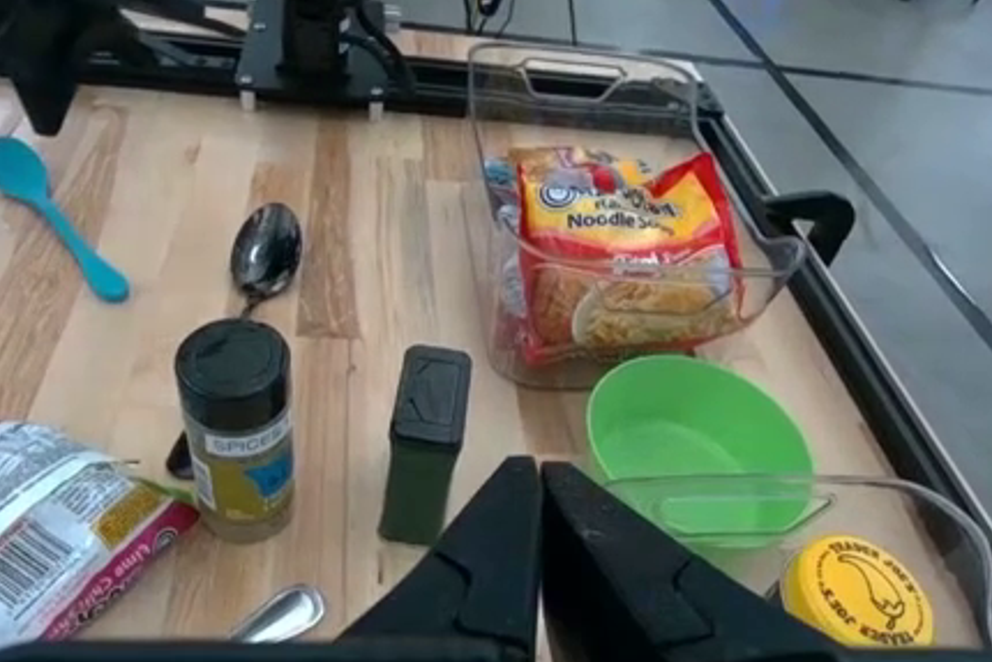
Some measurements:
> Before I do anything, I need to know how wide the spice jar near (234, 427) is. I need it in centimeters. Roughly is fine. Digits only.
4
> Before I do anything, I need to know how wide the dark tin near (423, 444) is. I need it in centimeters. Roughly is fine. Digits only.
3
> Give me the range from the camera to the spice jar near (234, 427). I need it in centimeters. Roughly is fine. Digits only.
30
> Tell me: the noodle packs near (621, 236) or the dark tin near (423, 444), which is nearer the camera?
dark tin
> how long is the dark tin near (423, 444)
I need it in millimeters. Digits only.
97
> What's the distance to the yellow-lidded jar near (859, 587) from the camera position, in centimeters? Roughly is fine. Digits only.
25
